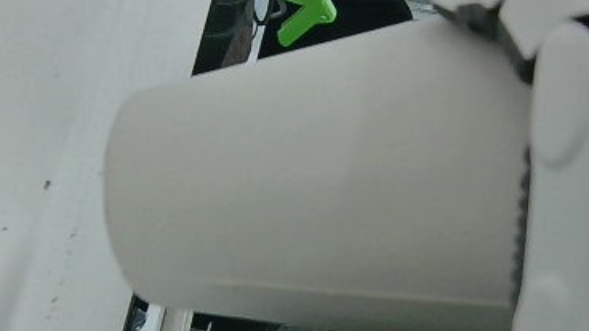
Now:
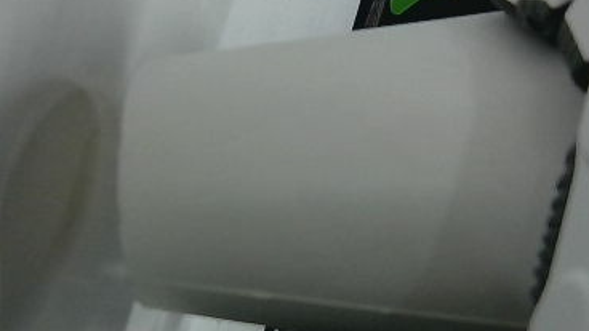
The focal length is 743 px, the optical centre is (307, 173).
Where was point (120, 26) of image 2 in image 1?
out of view
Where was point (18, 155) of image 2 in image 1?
out of view
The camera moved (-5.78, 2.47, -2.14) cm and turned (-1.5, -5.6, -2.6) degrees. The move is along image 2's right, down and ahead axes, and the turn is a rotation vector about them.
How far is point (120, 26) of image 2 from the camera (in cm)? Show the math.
Same point in image 1: out of view, so can't triangulate
Depth by eye ≈ 16.4 cm
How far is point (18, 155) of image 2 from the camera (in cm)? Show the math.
Same point in image 1: out of view, so can't triangulate
Depth by eye ≈ 13.7 cm
